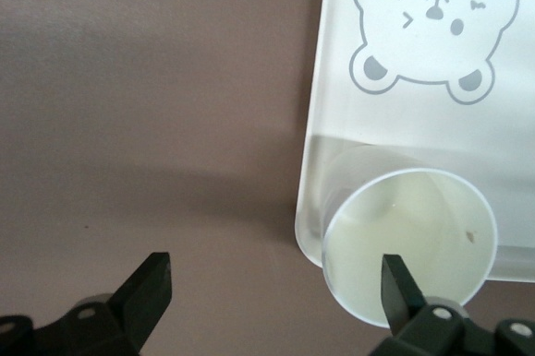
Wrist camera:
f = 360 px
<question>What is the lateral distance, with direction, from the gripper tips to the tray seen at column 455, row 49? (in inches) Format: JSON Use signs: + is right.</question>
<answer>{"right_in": 4.2}</answer>
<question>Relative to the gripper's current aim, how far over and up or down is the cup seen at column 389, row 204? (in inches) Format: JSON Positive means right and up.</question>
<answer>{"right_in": 2.7, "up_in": 0.5}</answer>
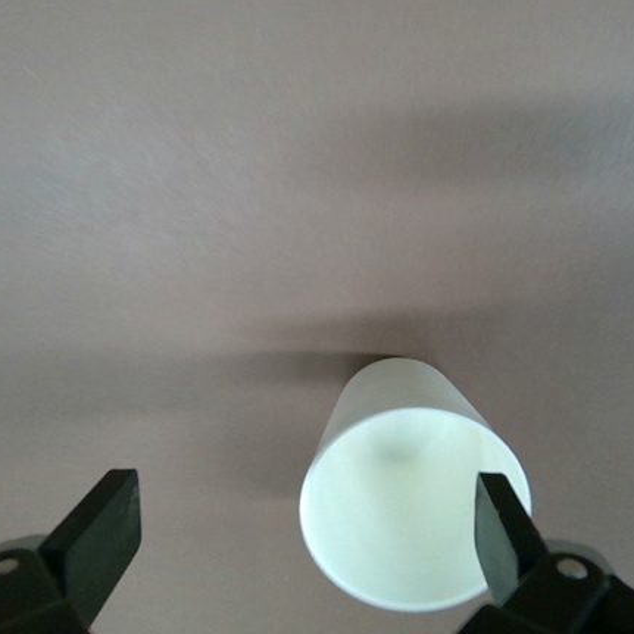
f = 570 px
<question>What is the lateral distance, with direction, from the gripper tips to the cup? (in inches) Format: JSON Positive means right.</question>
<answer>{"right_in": 1.6}</answer>
